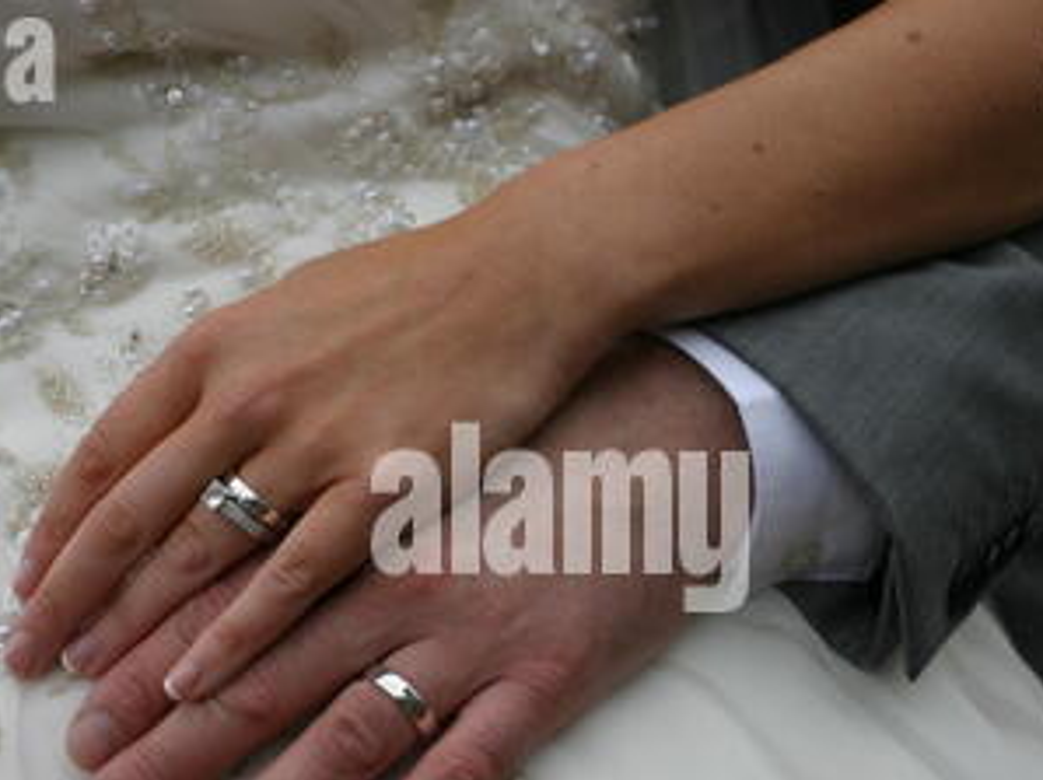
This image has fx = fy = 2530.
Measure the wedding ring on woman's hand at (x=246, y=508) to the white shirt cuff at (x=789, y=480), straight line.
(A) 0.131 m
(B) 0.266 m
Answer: A
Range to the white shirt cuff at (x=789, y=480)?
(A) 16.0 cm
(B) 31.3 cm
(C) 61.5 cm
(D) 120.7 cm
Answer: C
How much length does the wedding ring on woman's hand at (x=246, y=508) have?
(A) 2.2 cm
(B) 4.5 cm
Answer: A
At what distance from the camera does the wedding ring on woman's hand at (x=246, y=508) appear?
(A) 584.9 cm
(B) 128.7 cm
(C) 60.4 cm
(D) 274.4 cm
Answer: C
